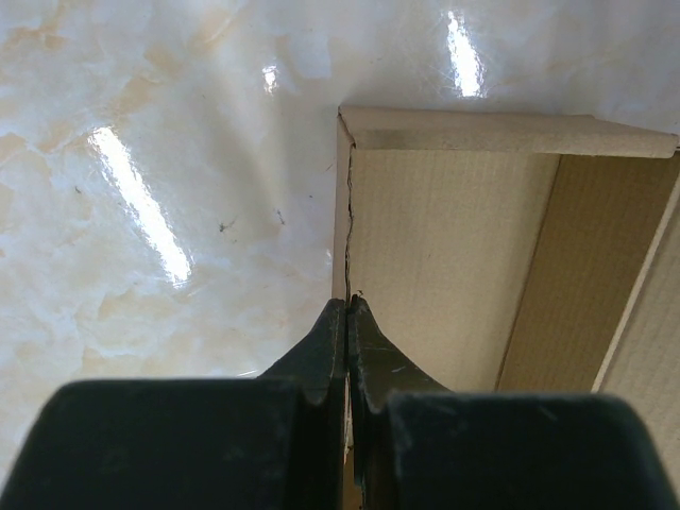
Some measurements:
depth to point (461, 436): 31 mm.
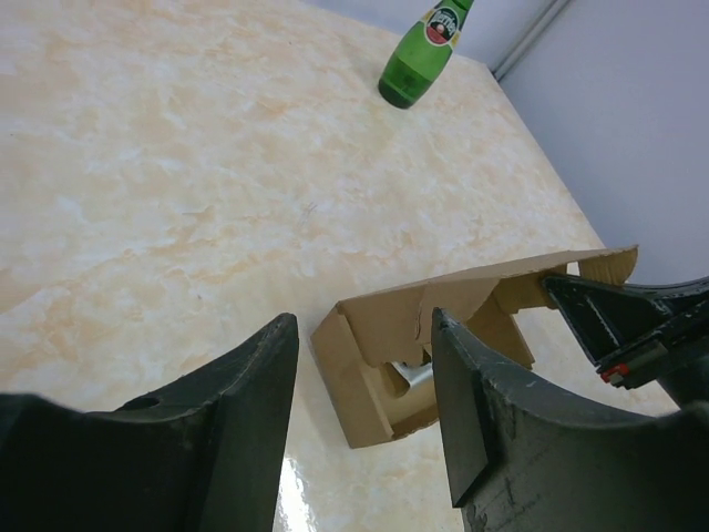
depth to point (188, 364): 295 mm.
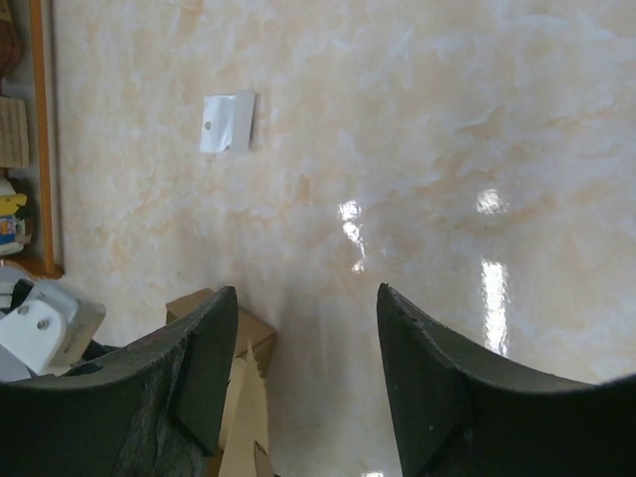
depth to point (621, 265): 199 mm.
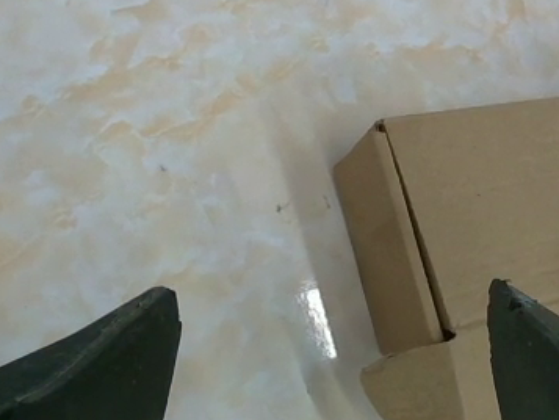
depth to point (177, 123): 279 mm.
